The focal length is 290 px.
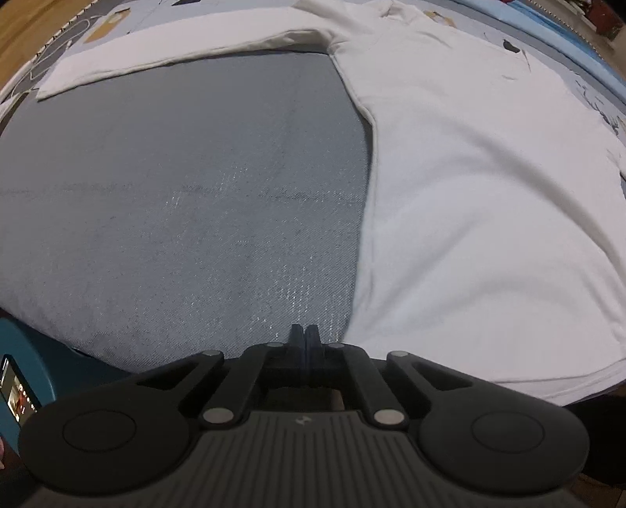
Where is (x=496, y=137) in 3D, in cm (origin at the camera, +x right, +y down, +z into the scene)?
(19.0, -12.5, 22.7)

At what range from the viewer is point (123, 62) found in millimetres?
270

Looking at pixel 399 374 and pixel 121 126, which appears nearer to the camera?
pixel 399 374

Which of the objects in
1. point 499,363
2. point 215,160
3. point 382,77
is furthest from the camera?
point 382,77

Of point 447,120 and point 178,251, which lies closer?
point 178,251

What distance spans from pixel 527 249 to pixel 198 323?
0.898 ft

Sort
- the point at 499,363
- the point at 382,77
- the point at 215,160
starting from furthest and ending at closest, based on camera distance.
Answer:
the point at 382,77, the point at 215,160, the point at 499,363

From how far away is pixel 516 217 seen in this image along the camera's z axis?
0.21 meters

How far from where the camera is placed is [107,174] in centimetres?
21.9

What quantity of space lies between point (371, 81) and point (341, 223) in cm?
17.1

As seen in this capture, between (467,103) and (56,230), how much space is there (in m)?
0.45

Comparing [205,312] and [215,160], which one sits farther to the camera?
[215,160]

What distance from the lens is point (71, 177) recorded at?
21.9 cm

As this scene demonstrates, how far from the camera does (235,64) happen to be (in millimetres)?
264

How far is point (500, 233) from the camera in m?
0.21

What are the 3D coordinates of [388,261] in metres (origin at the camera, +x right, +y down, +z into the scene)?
(0.057, 0.000, 0.197)

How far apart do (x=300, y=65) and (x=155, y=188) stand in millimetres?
200

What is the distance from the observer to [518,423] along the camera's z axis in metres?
0.05

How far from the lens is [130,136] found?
0.23 m

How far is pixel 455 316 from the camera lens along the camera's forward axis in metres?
0.18

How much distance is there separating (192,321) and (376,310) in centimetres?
12.3

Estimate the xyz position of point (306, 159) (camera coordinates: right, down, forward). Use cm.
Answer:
(0.0, -8.2, 22.5)
